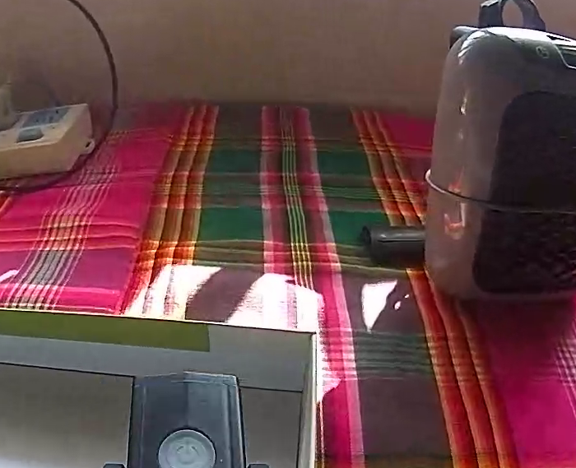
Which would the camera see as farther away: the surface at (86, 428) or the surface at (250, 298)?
The surface at (250, 298), by depth.

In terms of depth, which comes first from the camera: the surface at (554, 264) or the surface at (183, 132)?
The surface at (554, 264) is nearer the lens.

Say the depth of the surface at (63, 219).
The depth is 28.2 cm.

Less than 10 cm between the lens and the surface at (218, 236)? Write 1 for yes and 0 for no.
0

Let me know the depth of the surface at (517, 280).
I'd say 22.3 cm.

